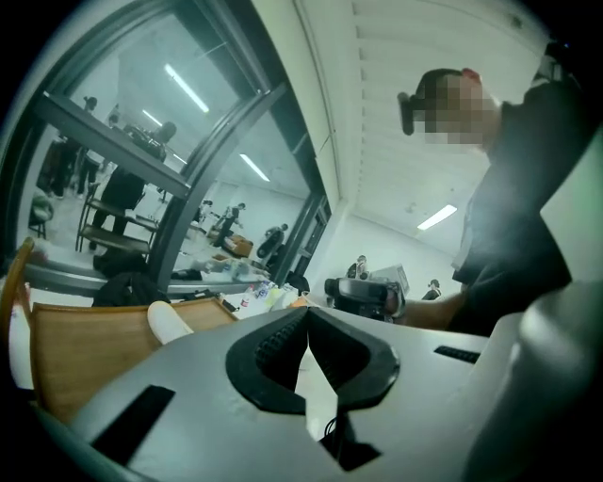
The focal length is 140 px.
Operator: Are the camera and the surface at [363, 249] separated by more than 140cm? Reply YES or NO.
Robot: YES.
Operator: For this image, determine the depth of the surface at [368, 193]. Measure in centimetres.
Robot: Roughly 288.5cm from the viewpoint.
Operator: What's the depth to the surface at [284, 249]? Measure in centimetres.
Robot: About 216.9cm from the camera.
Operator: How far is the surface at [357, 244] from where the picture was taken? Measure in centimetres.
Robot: Looks like 352.6cm.
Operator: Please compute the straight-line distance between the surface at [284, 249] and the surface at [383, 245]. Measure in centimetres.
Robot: That's roughly 265.6cm.
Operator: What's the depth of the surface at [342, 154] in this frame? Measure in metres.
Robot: 1.846m from the camera.
